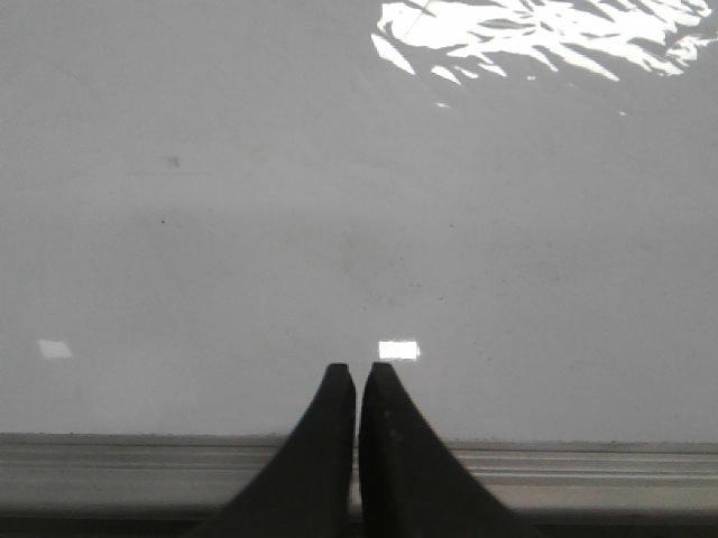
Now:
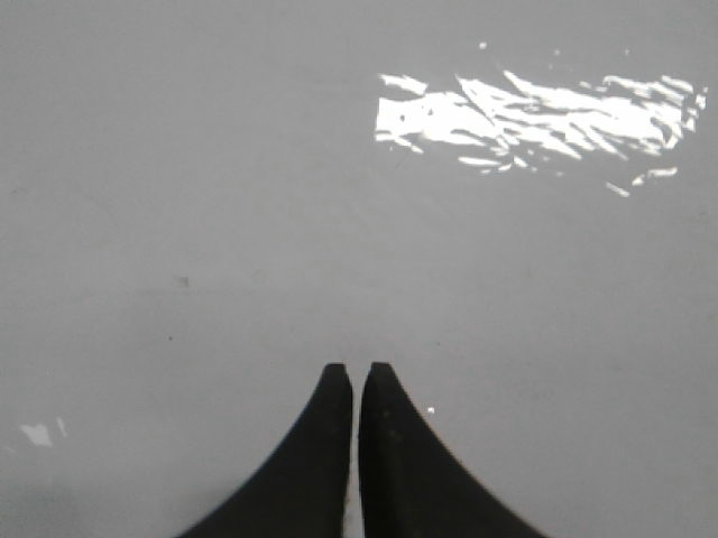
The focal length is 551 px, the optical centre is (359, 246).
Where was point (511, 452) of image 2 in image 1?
[530, 336]
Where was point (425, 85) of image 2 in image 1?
out of view
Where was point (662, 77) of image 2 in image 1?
out of view
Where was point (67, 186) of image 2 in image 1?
[38, 57]
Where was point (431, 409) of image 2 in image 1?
[446, 294]
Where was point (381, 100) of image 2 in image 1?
out of view
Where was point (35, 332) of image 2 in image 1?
[16, 217]
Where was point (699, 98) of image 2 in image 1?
out of view
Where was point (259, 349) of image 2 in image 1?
[260, 234]
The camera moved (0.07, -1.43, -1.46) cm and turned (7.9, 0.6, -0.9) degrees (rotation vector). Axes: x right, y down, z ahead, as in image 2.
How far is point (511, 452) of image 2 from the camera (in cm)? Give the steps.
In image 1: (530, 336)
Lens distortion: small
Without the rotation = (530, 336) rotated by (-7.9, -0.6, 0.9) degrees = (527, 419)
Disparity in y = 419 - 452 = -33 px
Pixels from centre = 419 - 246 = 173 px
Depth = (focal length * move down - pixels from centre * move ahead) / disparity = (551 * (-1.43) - 173 * (-1.46)) / (-33) = (-787.93 - (-252.58)) / (-33) = -535.35 / (-33) = 16.2 cm
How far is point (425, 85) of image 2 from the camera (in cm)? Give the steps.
In image 1: out of view, so can't triangulate
Estimated depth ≈ 19.5 cm
